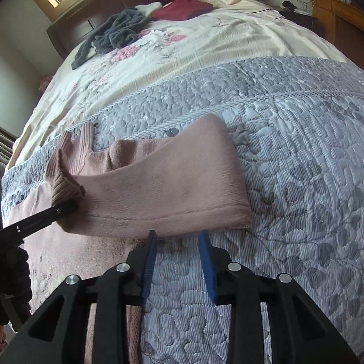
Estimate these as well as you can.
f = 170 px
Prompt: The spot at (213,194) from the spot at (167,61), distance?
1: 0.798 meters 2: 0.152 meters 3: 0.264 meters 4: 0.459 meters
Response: 4

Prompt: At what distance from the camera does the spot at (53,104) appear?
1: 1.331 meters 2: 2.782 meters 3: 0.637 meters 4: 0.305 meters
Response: 3

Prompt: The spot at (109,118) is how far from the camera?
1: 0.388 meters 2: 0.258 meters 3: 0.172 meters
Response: 1

